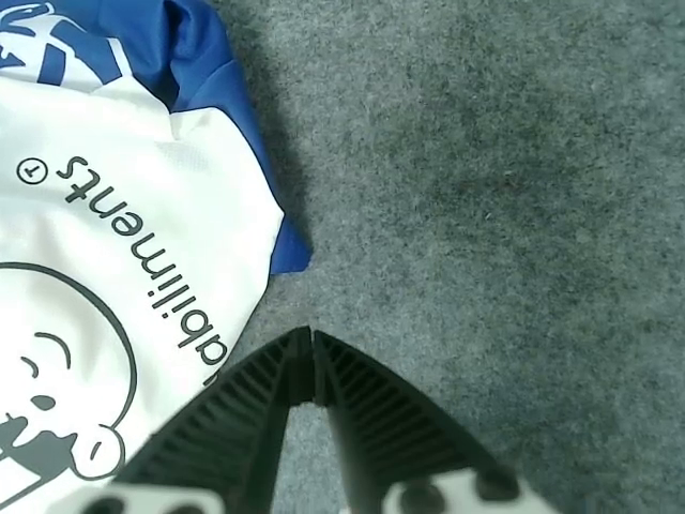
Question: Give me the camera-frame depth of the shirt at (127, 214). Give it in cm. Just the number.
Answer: 21.4

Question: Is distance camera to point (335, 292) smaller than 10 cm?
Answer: no

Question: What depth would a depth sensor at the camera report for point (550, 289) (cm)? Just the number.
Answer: 24.3

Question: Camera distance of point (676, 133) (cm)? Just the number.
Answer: 23.6

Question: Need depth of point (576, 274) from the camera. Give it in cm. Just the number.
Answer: 24.2

